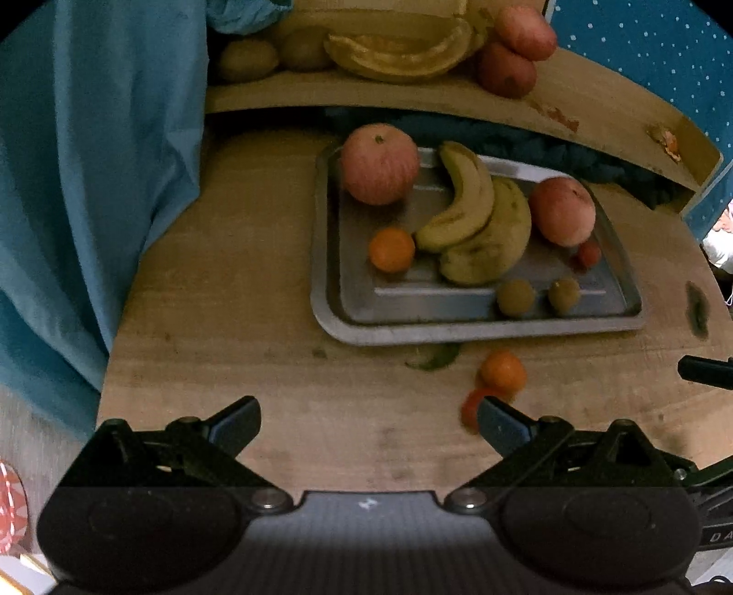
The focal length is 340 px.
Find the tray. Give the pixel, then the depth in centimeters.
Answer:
(458, 327), 22.4 centimeters

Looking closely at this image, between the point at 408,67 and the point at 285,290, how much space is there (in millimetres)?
234

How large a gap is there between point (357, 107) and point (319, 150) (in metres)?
0.060

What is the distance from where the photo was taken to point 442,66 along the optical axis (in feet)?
0.830

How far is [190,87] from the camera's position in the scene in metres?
0.212

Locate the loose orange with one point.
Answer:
(502, 372)

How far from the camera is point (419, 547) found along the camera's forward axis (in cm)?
4.7

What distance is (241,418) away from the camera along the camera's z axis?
11.0 cm

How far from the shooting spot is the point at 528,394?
0.223 m

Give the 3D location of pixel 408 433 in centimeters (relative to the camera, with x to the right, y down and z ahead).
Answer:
(2.4, 7.2, 20.6)

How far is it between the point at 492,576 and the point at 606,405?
253mm

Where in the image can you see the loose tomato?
(472, 409)

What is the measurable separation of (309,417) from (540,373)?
168mm

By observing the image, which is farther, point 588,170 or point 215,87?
point 588,170

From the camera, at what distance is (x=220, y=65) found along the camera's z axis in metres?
0.240

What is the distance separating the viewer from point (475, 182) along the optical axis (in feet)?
0.867

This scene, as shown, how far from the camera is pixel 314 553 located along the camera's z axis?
0.149 feet

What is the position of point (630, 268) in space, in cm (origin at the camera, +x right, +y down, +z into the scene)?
(26.2, -5.0, 27.0)

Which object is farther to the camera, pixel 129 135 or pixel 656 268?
pixel 656 268

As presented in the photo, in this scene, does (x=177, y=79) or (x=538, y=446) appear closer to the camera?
(x=538, y=446)
